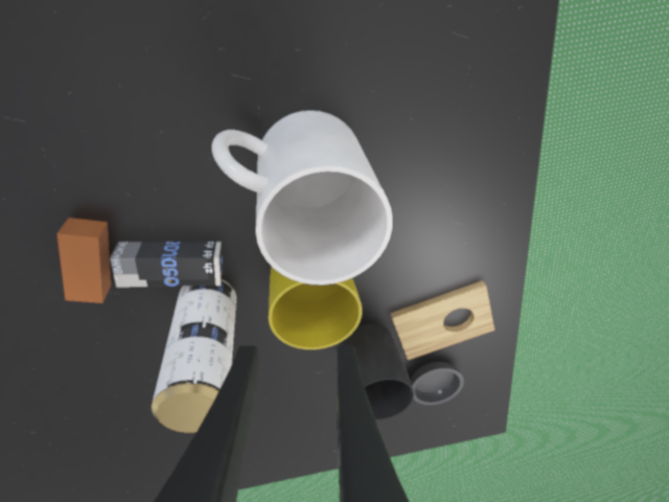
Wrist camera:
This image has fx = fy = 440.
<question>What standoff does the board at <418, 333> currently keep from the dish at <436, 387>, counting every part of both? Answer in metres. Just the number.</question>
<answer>0.022</answer>
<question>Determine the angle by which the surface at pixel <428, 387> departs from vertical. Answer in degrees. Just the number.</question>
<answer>88</answer>
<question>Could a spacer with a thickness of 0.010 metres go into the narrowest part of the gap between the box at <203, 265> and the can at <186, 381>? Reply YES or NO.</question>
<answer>NO</answer>
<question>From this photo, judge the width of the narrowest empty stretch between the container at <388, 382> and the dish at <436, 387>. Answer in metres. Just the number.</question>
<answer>0.047</answer>
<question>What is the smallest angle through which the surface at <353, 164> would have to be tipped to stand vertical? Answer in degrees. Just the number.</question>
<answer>0</answer>
